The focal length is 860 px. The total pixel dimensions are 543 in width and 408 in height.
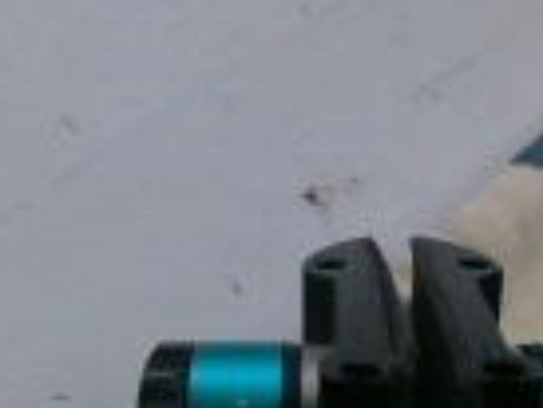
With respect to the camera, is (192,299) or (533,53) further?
(533,53)

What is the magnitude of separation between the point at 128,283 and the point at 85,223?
0.02m

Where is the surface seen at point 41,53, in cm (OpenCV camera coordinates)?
(-5.4, -3.5, 21.0)

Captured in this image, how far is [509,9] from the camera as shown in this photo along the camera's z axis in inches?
8.68

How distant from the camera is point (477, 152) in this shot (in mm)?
192

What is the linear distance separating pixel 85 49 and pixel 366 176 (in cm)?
7.5

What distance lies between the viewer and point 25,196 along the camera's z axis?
0.602 feet

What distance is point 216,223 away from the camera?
0.589 feet

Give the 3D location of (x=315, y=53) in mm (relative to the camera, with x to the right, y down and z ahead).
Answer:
(11, -36, 210)

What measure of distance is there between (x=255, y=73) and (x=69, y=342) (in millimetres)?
79

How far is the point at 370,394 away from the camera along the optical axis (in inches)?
3.04

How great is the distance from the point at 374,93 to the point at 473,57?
0.091 feet

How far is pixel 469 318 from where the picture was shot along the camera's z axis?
3.40 inches

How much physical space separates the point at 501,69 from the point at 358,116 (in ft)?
0.13

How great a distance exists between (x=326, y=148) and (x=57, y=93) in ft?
0.21

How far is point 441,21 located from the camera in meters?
0.22

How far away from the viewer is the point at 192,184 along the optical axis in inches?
7.31

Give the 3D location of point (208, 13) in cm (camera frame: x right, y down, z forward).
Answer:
(-1.5, -4.7, 21.8)

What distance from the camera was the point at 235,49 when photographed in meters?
0.21

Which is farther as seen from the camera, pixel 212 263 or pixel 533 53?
pixel 533 53
